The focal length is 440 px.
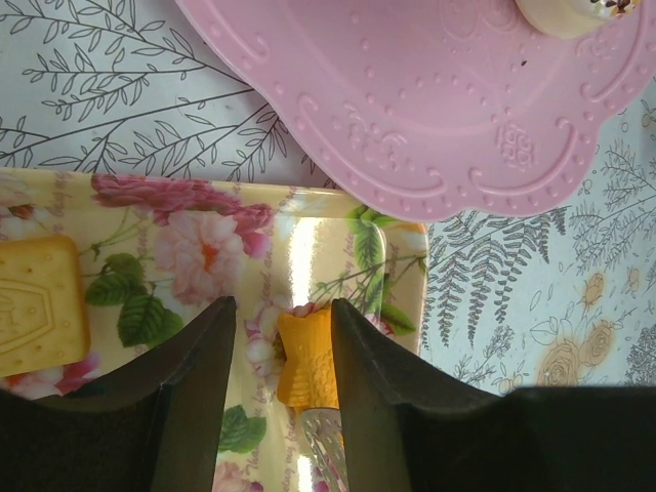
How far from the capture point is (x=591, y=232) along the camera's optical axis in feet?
0.88

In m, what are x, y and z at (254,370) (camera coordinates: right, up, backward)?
(-0.027, -0.045, -0.158)

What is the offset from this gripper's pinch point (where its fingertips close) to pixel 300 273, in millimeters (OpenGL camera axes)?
(5, 10, -15)

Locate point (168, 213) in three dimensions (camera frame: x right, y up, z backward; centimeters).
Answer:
(-5.0, 1.0, -13.5)

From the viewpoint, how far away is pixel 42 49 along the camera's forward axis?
11.5 cm

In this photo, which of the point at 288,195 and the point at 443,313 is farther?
the point at 443,313

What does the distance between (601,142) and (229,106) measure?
0.22 metres

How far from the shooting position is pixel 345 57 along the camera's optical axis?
16.0 centimetres

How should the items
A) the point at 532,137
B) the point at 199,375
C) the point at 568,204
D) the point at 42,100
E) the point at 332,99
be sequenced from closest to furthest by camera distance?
the point at 199,375
the point at 42,100
the point at 332,99
the point at 532,137
the point at 568,204

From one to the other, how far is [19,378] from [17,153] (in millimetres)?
64

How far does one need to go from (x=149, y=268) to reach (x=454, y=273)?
0.457 ft

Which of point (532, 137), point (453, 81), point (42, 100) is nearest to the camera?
point (42, 100)

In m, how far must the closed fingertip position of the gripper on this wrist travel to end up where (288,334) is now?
0.02

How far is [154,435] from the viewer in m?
0.06

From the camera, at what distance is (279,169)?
0.16 m

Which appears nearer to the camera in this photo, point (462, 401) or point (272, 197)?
point (462, 401)

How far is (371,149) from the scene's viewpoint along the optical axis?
0.533ft

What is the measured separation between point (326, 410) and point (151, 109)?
0.12 m

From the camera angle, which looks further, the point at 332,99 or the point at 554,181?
the point at 554,181

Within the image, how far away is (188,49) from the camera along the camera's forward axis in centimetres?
13.5

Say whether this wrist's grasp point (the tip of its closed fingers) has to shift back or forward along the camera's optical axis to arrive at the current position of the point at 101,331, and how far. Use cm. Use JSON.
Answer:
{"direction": "back", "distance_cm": 2.0}

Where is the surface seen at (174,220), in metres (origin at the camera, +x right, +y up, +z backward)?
(-0.049, 0.008, -0.136)

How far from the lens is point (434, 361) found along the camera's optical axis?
213mm

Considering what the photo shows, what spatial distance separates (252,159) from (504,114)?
4.83 inches

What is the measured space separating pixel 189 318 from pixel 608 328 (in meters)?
0.27

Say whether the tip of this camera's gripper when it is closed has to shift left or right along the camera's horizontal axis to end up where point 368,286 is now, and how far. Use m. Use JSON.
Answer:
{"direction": "right", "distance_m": 0.031}

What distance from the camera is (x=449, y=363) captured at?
219 mm
